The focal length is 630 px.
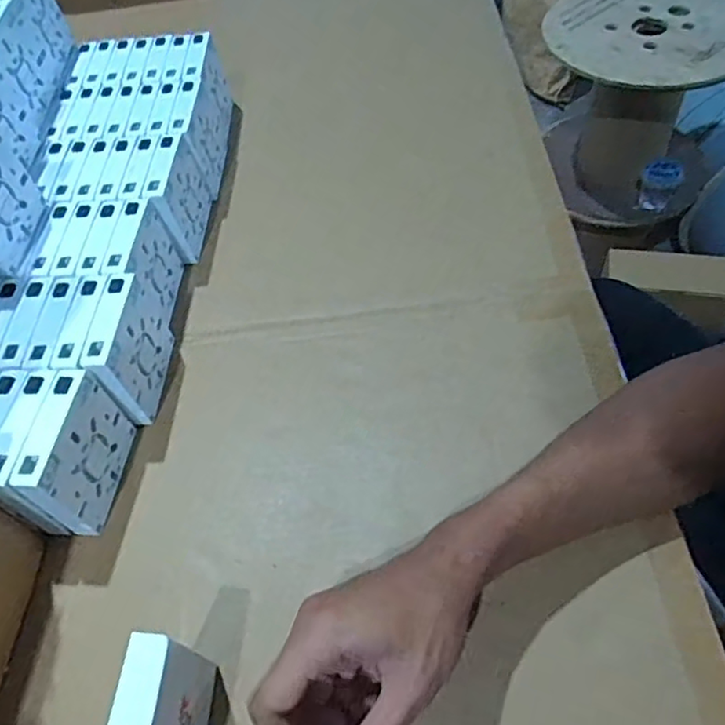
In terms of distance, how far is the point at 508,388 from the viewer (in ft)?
1.596

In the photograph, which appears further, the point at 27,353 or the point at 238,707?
the point at 27,353

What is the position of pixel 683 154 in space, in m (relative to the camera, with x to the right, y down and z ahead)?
(0.641, -0.414, 1.221)

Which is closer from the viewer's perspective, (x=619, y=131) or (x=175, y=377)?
(x=175, y=377)

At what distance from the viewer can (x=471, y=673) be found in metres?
0.377

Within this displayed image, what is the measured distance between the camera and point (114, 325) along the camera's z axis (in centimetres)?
45.6

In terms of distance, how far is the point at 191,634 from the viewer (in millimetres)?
403

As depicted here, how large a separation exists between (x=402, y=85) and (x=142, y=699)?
2.179ft

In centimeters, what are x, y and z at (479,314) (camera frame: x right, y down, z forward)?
(9.9, -4.1, 52.5)

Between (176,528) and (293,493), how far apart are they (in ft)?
0.276

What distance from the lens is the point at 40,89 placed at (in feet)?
1.984

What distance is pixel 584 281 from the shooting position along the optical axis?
528mm

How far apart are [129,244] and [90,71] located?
0.867ft

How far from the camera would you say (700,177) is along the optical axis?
1116 millimetres

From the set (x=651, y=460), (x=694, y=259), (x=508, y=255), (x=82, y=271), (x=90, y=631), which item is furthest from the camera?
(x=694, y=259)

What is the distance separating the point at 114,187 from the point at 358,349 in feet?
0.836

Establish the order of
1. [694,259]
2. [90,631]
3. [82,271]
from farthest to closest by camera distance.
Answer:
[694,259] → [82,271] → [90,631]

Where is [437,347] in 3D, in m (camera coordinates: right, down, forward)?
(0.061, -0.012, 0.510)

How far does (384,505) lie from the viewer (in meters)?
0.448

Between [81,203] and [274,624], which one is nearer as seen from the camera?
[274,624]

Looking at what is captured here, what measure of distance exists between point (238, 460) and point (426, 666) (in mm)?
221

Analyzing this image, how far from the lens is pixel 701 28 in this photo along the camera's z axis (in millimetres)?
981

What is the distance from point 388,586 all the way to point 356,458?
0.487 ft
